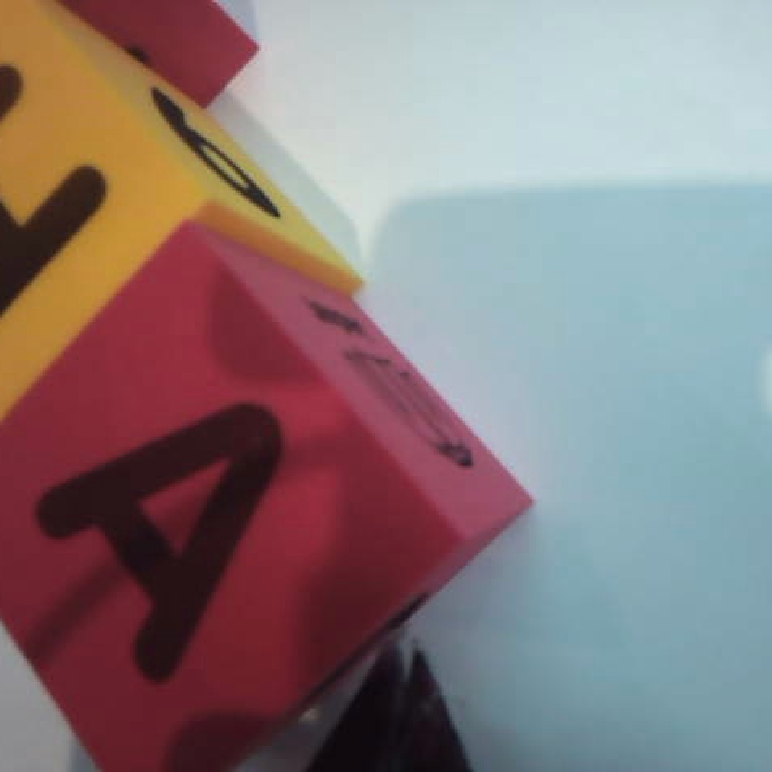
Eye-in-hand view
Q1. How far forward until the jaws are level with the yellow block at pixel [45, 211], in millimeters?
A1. 26 mm.

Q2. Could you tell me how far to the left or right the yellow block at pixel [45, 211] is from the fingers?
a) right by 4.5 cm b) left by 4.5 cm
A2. b)

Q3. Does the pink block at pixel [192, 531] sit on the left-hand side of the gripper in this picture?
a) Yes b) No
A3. a)

